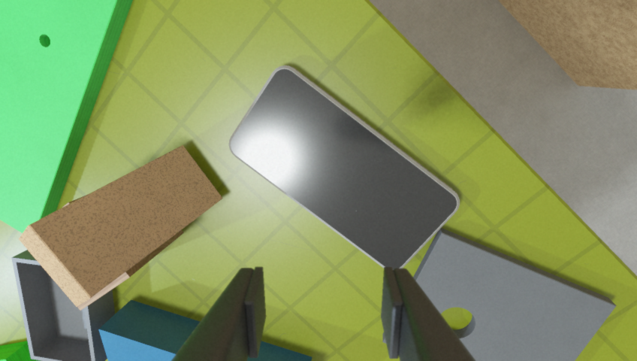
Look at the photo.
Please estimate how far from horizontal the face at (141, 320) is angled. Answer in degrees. approx. 90 degrees
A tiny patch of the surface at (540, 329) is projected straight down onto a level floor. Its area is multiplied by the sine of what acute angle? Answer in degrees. approx. 90 degrees
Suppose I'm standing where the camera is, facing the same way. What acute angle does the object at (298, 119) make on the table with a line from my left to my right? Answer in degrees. approx. 36 degrees
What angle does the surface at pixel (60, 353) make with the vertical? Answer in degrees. approx. 0 degrees
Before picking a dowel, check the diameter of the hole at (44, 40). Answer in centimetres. approx. 0.8 cm
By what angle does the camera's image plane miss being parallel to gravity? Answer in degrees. approx. 72 degrees
